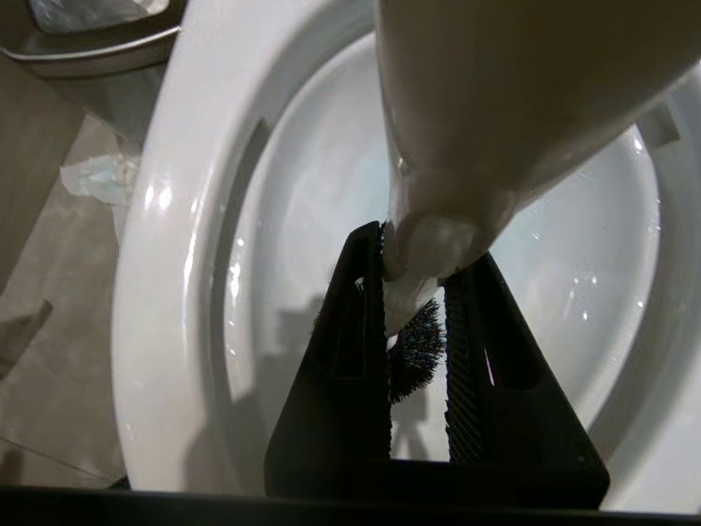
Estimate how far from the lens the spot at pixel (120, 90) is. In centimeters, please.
43.7 centimeters
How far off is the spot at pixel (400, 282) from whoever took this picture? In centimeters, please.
11.3 centimeters
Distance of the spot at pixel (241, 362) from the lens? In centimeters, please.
30.5 centimeters
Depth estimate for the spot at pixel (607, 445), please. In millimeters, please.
279 millimeters
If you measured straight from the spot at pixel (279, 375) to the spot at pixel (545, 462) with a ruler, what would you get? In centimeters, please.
27.7 centimeters
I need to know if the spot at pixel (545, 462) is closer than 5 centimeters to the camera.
nope
